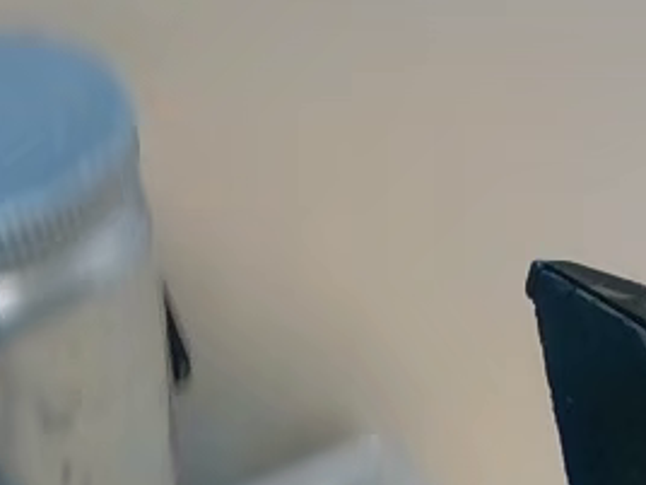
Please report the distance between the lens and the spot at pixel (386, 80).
About 44.3 cm

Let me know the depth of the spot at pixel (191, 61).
About 45.5 cm

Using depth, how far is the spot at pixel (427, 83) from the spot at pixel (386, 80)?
About 1.8 cm

